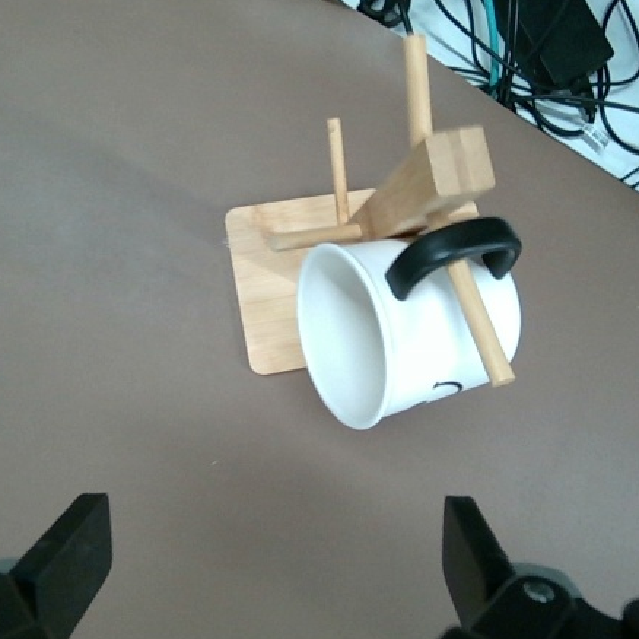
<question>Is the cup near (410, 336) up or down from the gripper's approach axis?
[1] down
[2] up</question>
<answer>[2] up</answer>
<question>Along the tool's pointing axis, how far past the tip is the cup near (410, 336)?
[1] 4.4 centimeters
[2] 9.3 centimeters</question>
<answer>[2] 9.3 centimeters</answer>
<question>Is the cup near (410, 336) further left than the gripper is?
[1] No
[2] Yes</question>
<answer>[1] No</answer>
